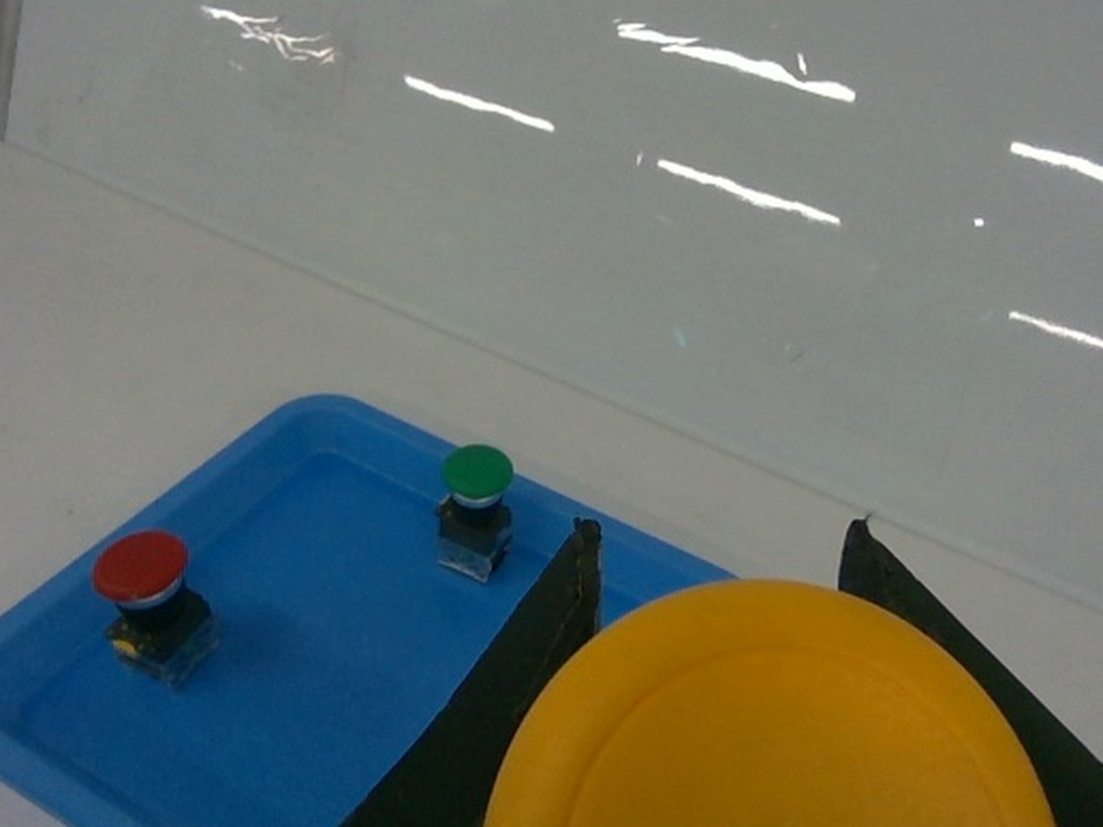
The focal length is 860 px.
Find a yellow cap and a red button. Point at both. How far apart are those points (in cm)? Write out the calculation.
Yellow cap: pixel (749, 719), depth ≈ 6.4 cm
Red button: pixel (137, 571), depth ≈ 37.5 cm
Gap in the image plane ≈ 23.7 cm
Depth gap = 37.5 - 6.4 = 31.1 cm
Straight-line distance = sqrt(gap in the image plane^2 + depth gap^2) = sqrt(23.7^2 + 31.1^2) = 39.1 cm
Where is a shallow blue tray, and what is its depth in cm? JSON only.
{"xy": [351, 635], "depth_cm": 44.8}
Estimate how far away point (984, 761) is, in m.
0.07
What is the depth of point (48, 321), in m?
0.61
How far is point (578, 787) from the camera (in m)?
0.06
